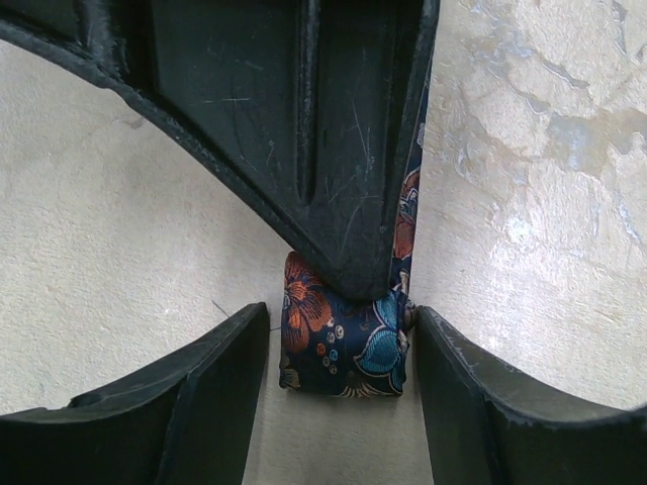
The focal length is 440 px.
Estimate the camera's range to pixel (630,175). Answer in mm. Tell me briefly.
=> The depth is 163 millimeters.
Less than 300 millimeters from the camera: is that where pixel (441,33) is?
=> Yes
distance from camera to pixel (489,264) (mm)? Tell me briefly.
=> Pixel (489,264) sits about 157 millimeters away.
